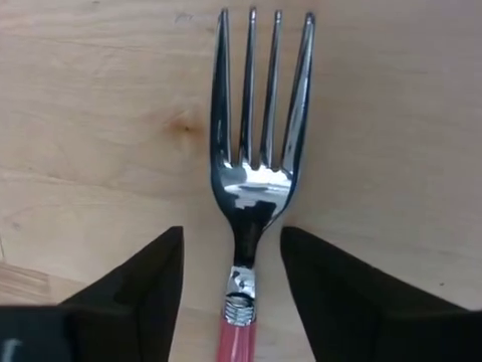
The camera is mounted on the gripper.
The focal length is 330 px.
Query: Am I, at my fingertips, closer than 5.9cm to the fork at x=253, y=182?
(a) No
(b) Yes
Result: (b)
